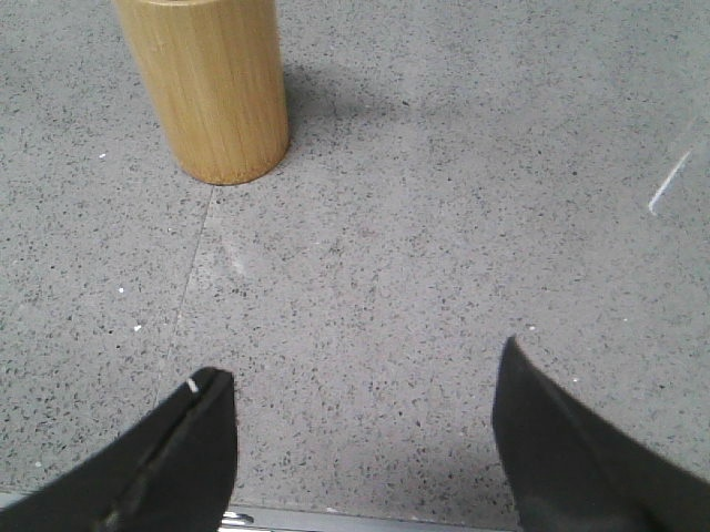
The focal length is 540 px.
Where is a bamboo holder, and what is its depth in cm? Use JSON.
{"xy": [208, 58], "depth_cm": 27.0}
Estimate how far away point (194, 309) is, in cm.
31.3
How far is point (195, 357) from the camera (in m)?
0.298
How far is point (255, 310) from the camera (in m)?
0.312
